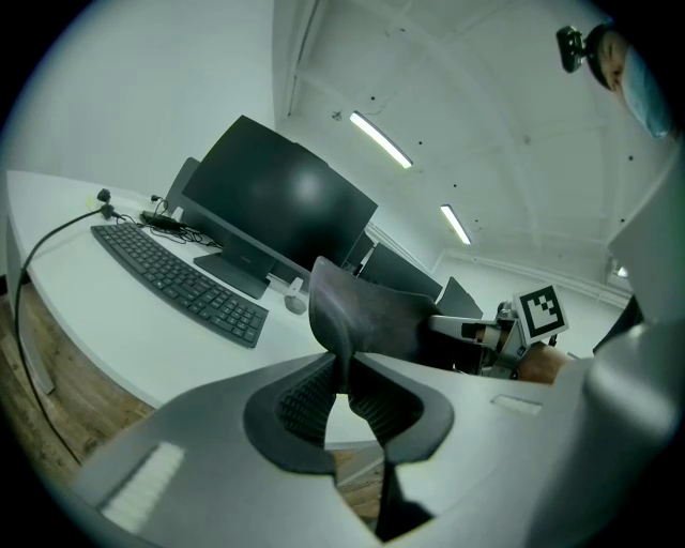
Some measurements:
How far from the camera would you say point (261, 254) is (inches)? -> 19.2in.
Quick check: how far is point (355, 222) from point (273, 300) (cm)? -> 34.9cm.
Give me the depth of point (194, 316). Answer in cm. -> 19.3cm.
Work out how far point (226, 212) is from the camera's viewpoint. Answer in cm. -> 37.5cm.
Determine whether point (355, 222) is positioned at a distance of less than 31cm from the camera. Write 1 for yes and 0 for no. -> 0
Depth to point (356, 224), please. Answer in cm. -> 49.4cm.
